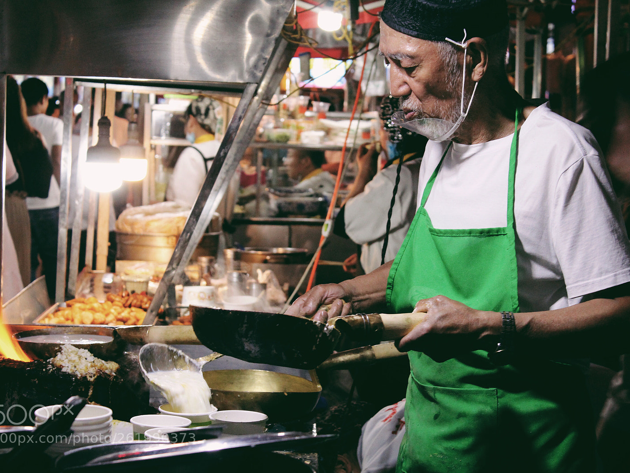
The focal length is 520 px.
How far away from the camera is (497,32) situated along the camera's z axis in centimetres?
147

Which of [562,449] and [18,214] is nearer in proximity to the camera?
[562,449]

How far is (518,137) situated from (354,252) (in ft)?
16.6

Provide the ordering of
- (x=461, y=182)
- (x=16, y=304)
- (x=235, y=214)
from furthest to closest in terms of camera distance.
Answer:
1. (x=235, y=214)
2. (x=16, y=304)
3. (x=461, y=182)

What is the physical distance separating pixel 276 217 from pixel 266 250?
1.54 metres

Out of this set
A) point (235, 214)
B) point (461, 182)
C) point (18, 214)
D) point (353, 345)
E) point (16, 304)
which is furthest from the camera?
point (235, 214)

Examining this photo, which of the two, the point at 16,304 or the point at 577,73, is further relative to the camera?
the point at 577,73

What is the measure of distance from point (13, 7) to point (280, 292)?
2509mm

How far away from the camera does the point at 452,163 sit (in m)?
1.68

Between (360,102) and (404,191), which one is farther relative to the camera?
(360,102)

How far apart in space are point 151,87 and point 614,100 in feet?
8.15

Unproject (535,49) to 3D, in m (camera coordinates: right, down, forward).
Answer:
(2.04, -1.72, 4.76)

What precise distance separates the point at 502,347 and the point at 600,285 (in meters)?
0.27

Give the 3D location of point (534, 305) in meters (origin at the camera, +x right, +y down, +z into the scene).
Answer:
(0.60, 0.19, 1.41)

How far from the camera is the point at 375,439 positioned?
217cm

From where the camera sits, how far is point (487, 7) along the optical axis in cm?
142

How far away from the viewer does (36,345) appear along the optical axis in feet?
5.94

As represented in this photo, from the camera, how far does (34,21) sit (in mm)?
2164

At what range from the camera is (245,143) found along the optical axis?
2.31 m

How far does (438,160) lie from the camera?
69.8 inches

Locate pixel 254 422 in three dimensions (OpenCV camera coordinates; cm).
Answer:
(-18, 54, 150)

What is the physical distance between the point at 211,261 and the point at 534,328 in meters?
3.46

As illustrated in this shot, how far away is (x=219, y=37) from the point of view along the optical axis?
219 centimetres
